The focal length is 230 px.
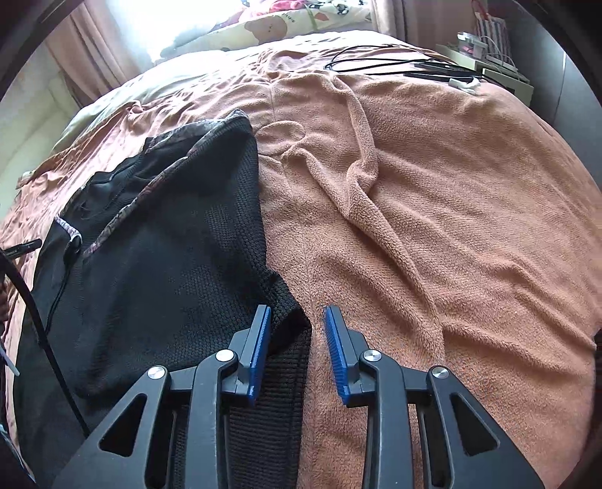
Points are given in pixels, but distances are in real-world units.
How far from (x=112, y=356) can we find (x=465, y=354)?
27.5cm

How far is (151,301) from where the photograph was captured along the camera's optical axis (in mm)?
162

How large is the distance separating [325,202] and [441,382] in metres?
0.143

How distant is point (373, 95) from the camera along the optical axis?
0.204 metres

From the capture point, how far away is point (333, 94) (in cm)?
20.9

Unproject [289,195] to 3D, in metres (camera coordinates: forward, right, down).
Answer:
(0.182, -0.009, -0.048)

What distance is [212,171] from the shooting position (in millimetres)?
200

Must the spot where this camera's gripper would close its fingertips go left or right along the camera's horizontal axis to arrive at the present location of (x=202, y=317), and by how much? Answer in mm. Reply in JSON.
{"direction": "left", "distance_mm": 68}

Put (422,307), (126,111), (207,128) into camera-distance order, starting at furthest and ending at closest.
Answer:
(126,111), (207,128), (422,307)

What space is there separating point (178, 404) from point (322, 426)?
75 mm

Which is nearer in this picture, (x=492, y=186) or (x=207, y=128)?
(x=492, y=186)

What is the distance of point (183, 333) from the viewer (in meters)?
0.147

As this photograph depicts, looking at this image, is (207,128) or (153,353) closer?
(153,353)

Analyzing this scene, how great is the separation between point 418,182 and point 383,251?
0.078 m

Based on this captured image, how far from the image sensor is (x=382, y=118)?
19.4 centimetres

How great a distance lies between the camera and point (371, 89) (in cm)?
20.6

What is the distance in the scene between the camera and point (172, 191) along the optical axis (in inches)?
8.24

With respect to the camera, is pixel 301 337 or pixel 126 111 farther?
pixel 126 111

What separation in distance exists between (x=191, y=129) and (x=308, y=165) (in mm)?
166

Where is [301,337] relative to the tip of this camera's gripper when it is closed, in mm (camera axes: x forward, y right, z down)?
(3, -1, 10)

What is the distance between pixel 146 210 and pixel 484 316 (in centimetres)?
30.9

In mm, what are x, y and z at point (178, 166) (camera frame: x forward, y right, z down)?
(201, -121, -90)

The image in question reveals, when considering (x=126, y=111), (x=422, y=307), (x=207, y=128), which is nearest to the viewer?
(x=422, y=307)

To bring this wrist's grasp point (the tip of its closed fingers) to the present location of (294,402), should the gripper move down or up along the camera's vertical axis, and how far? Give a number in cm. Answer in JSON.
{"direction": "down", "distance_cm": 4.4}

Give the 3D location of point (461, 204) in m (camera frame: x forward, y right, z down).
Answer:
(0.151, 0.126, -0.041)

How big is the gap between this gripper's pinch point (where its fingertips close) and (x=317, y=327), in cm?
1.0

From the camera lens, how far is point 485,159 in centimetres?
16.4
